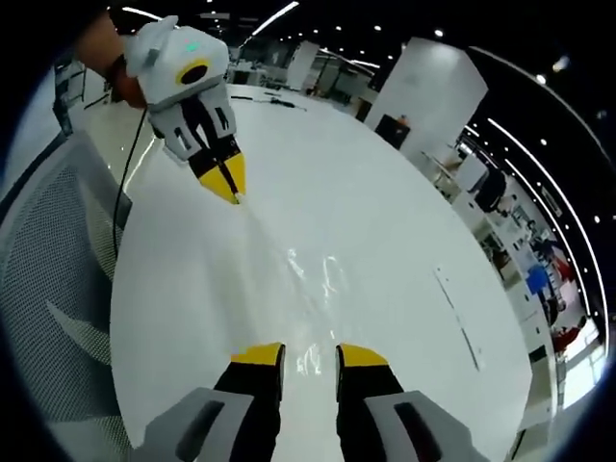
The z-distance from the camera to pixel <419, 311> is 31 cm.
The 3D distance between pixel <342, 295> and pixel <351, 315> comes to 3 cm.
In the real scene, pixel <419, 311> and pixel <212, 141> are separated by 40 cm, point to point.
